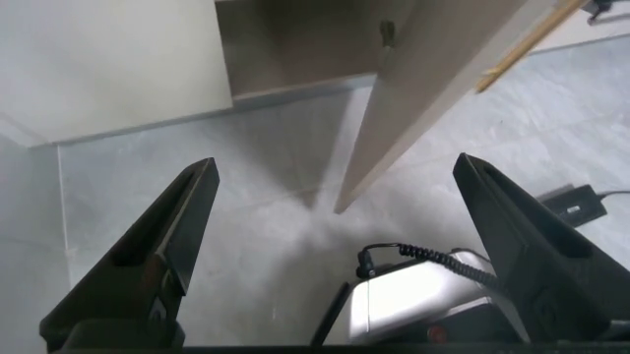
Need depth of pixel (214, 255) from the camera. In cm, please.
Its depth is about 74.0 cm.

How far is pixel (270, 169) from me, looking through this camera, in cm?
It's 81.1 cm away.

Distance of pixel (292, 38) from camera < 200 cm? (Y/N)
Y.

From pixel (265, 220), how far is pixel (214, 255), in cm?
Straight line: 14.1 cm.

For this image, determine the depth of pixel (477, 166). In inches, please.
About 5.8 in.

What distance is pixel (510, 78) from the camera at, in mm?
Pixel (510, 78) sits about 981 mm away.

